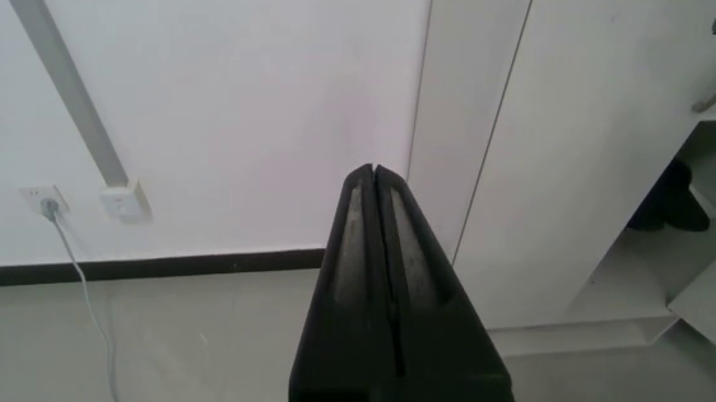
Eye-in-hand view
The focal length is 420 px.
<question>Estimate how far from the lens the point at (x=97, y=200) is. (in mm) Return JSON.</question>
<answer>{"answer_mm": 676}</answer>
<question>distance from camera to the point at (x=711, y=169), in mm? Return JSON.</question>
<answer>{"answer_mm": 632}</answer>
<question>Measure how far the point at (x=201, y=152) and the point at (x=66, y=211) are from each other. (in mm) Return JSON.</question>
<answer>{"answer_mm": 279}</answer>
<question>Could you estimate how far the point at (x=547, y=351) is from the camera, in mm? Return JSON.</question>
<answer>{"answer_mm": 798}</answer>
<question>Which of these is closer to the viewer: the point at (x=13, y=365) or the point at (x=422, y=60)? Return JSON.</question>
<answer>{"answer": "point at (x=422, y=60)"}</answer>
<question>Compute the norm of the vector from the point at (x=13, y=365) to the point at (x=547, y=351). (in mm) Return JSON.</question>
<answer>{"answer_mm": 982}</answer>
